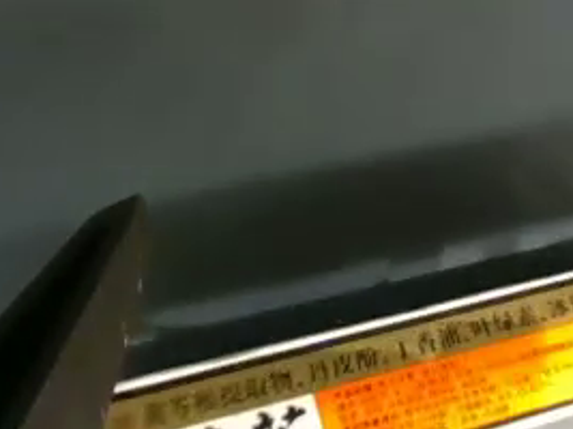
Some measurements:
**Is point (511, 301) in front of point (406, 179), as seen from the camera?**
Yes

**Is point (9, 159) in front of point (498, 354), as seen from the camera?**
No

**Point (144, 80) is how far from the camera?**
229 millimetres

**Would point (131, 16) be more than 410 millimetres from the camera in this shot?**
No

